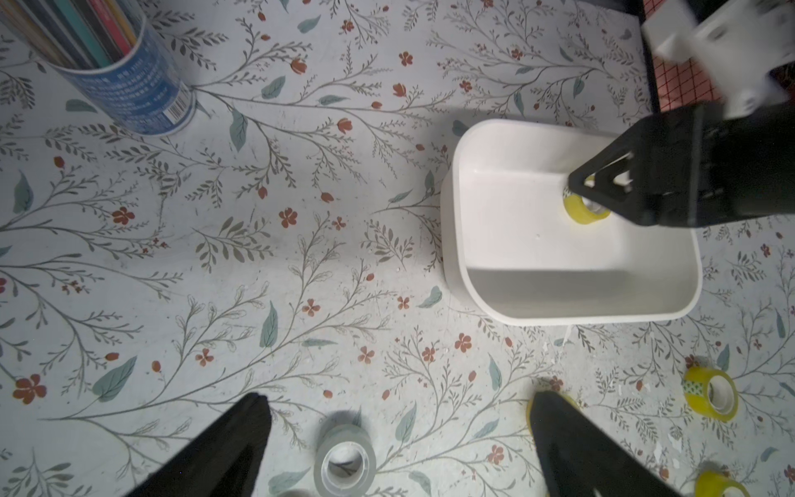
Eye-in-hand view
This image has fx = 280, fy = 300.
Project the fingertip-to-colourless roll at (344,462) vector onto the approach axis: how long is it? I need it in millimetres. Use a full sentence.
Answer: The forward distance from the fingertips along the gripper's axis to the colourless roll at (344,462) is 68 mm.
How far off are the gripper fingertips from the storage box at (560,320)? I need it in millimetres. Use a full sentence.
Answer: The straight-line distance between the gripper tips and the storage box at (560,320) is 178 mm.
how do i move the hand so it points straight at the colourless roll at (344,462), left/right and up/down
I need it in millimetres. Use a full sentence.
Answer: Centering the claw on the colourless roll at (344,462) means moving it 43 mm left and 163 mm down.
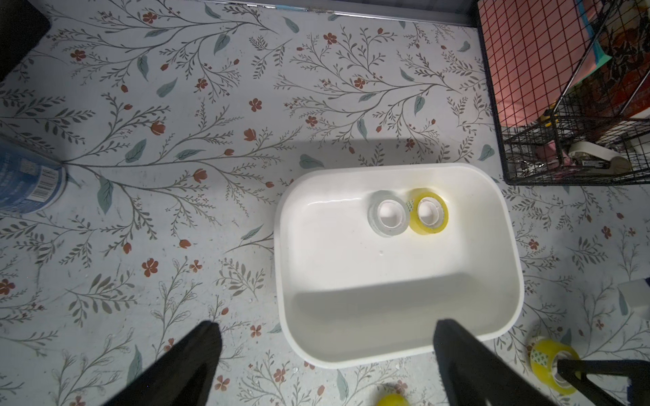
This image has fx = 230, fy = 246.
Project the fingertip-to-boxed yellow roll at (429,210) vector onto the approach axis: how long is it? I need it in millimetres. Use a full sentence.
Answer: The forward distance from the fingertips along the gripper's axis to the boxed yellow roll at (429,210) is 193 mm.
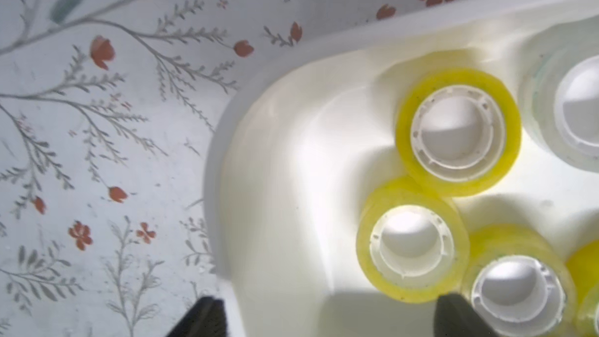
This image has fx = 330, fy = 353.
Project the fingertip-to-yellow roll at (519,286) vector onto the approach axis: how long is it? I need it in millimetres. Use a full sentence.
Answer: The forward distance from the fingertips along the gripper's axis to the yellow roll at (519,286) is 45 mm.
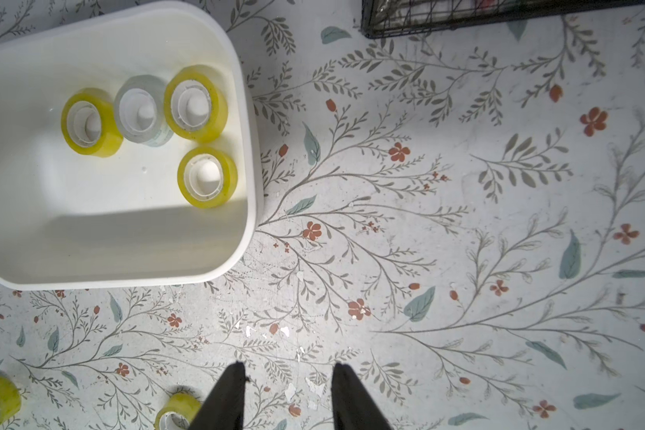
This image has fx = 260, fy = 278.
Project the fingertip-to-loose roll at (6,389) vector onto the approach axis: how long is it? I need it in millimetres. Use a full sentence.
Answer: The forward distance from the fingertips along the gripper's axis to the loose roll at (6,389) is 132 mm.
